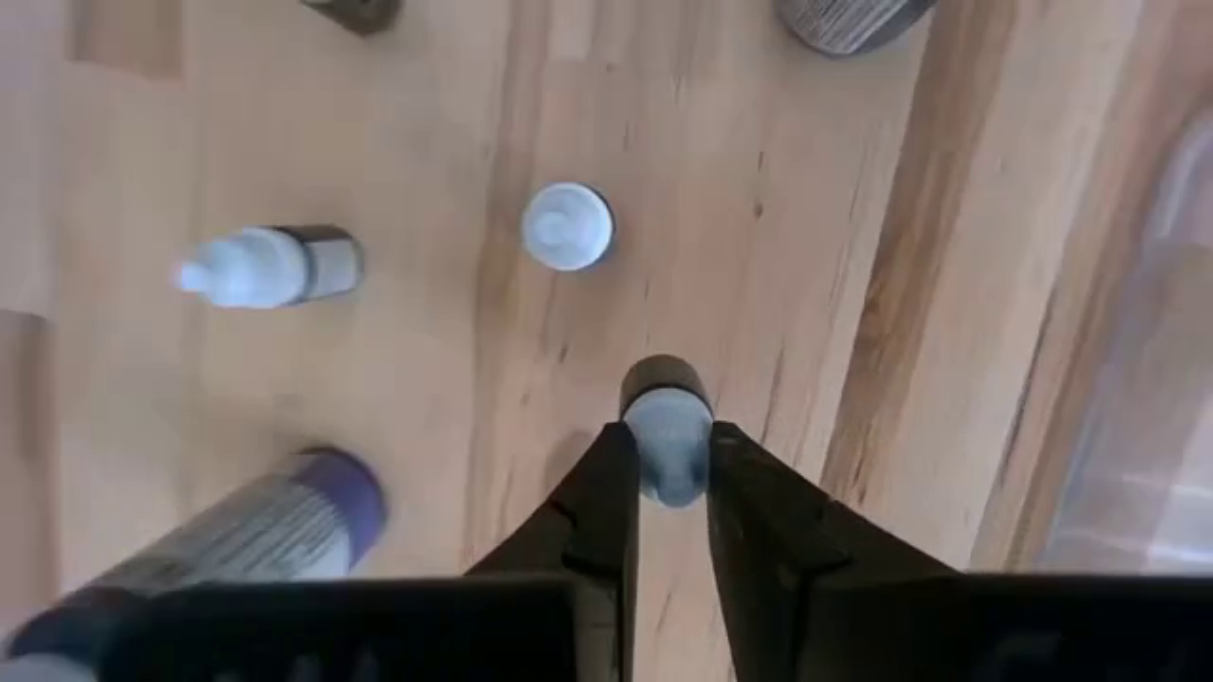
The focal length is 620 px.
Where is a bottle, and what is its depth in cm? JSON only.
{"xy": [262, 268], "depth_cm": 12.6}
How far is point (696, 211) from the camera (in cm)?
15.3
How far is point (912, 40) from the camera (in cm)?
14.2
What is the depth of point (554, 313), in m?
0.161
